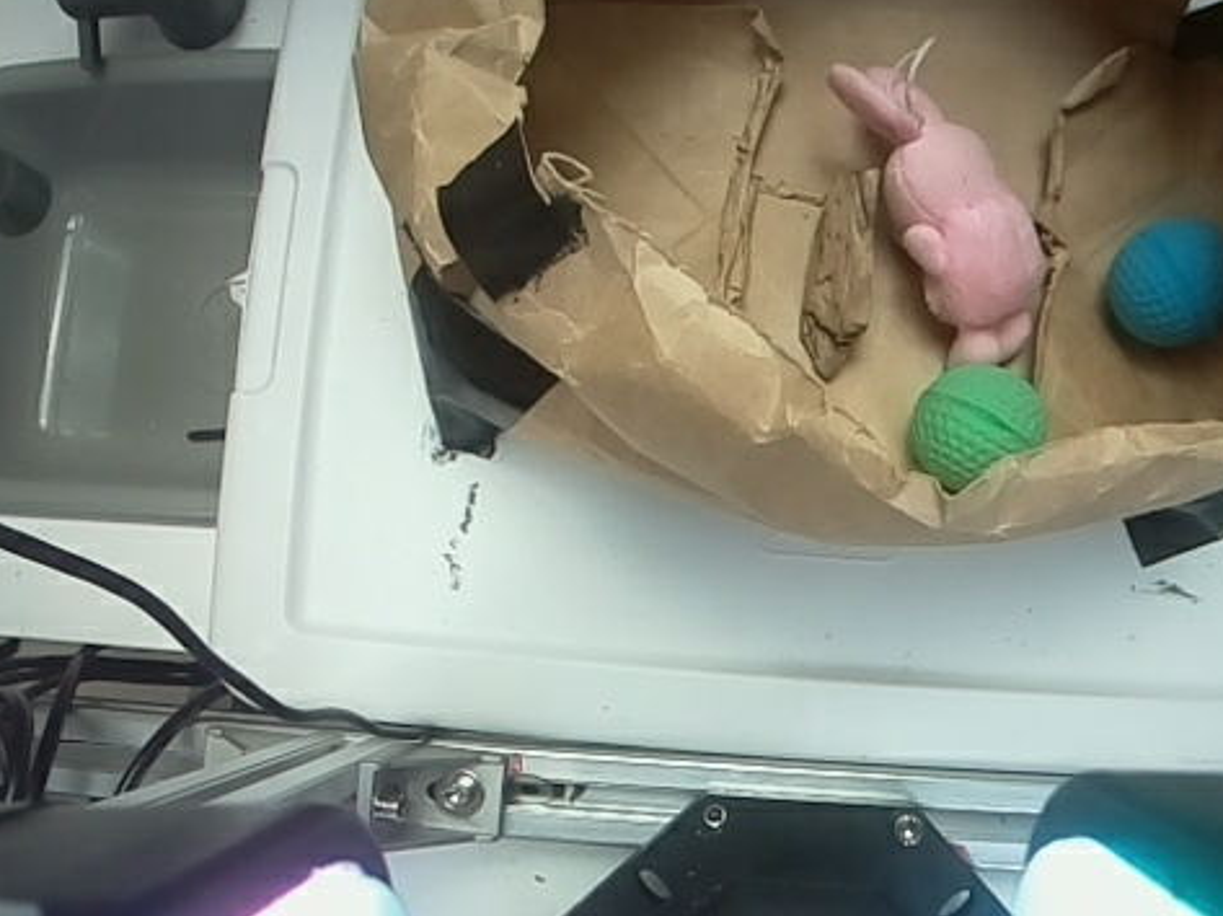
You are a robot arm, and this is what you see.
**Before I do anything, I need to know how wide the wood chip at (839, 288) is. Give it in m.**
0.020

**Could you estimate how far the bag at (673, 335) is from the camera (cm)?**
16.4

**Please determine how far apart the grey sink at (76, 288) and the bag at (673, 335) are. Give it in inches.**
13.5

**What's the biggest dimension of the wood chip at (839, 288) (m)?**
0.065

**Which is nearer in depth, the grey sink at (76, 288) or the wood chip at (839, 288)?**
wood chip

